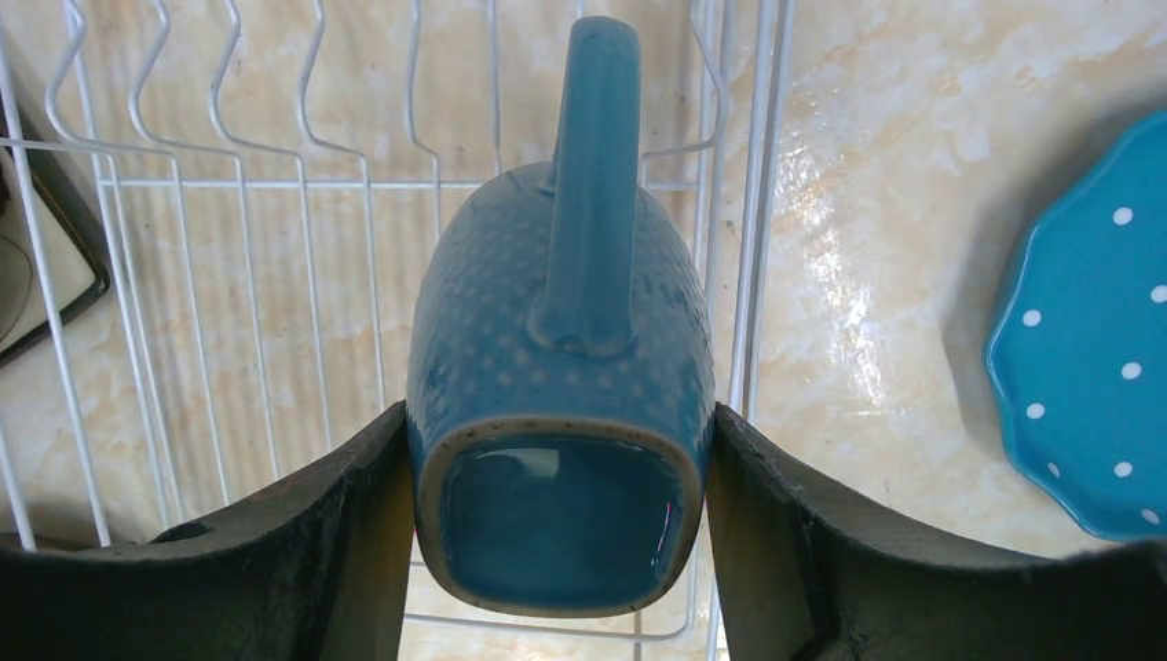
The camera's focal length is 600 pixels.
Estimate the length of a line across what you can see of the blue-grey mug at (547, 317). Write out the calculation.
Real span ≈ 6.0 cm
Edge pixels: (414, 317), (706, 317)
Span in the image = 706 - 414 = 292 px
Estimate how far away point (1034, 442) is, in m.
0.26
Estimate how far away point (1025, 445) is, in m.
0.26
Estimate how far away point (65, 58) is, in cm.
28.2
